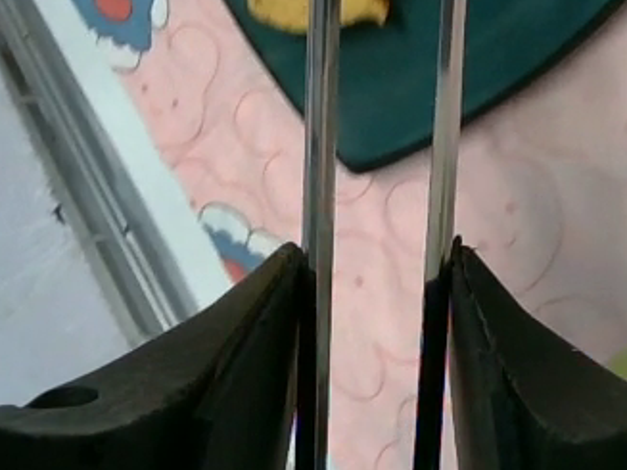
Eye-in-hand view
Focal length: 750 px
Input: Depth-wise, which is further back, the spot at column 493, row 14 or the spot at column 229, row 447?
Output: the spot at column 493, row 14
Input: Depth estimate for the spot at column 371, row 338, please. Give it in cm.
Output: 33.2 cm
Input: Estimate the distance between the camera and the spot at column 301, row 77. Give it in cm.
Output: 31.1 cm
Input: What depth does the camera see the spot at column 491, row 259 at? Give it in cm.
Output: 29.1 cm
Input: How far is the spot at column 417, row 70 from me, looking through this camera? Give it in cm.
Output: 27.8 cm
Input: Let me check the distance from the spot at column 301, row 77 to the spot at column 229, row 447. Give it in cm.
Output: 24.1 cm
